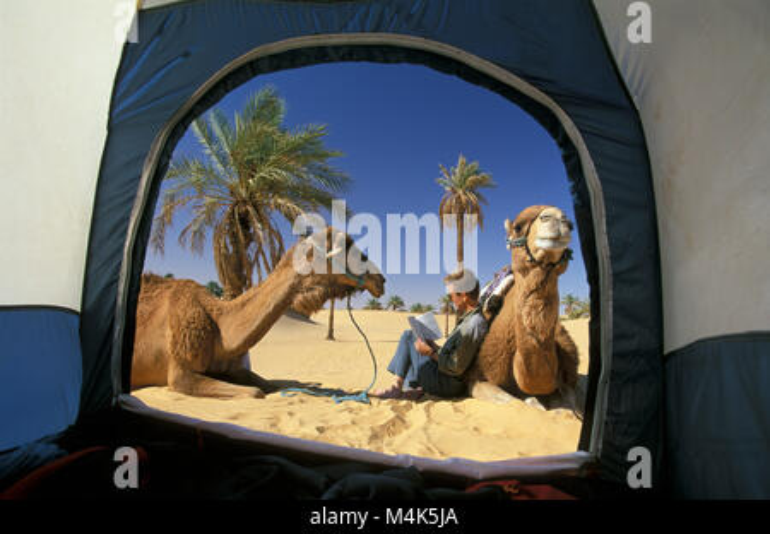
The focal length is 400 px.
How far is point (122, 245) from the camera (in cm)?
183.0
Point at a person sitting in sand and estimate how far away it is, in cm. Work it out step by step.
Location: (442, 360)
Endpoints: (406, 397), (478, 281)
Size in the image = sqrt((478 - 406)^2 + (397 - 281)^2) = 137 px
Actual size: about 91.0 cm
Distance = focal length * actual size / size in the image = 400 * 91.0 / 137 = 265.7 cm
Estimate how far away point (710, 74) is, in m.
1.356
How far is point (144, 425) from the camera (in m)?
1.765
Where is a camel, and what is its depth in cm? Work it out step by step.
Location: (235, 326)
Endpoints: (132, 370), (365, 255)
Size in the image = sqrt((365 - 132)^2 + (370 - 255)^2) = 260 px
Actual size: about 186.0 cm
Distance = focal length * actual size / size in the image = 400 * 186.0 / 260 = 286.2 cm
